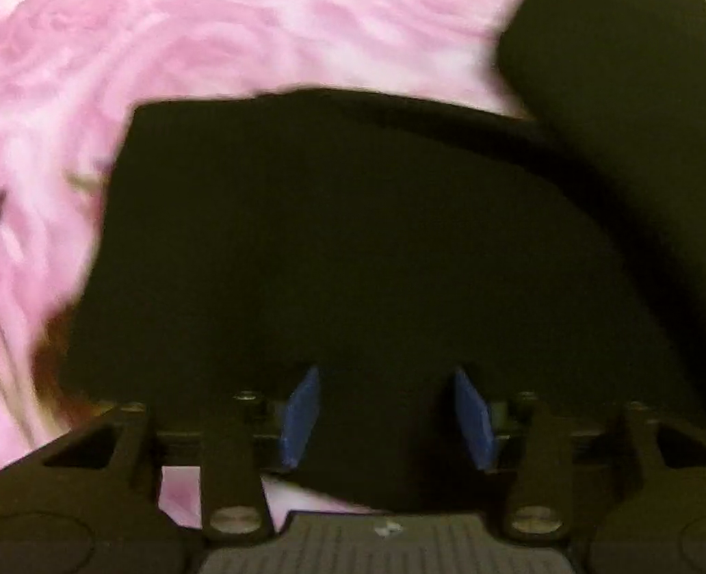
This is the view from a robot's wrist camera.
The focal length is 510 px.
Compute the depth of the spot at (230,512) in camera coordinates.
About 6.6 cm from the camera.
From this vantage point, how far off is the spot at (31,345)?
16.1 cm from the camera.
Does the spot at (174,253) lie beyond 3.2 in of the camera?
Yep.
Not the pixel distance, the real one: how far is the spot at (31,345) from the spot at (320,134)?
Somewhere around 13.5 cm.
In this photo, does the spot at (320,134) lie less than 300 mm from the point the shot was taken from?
Yep.
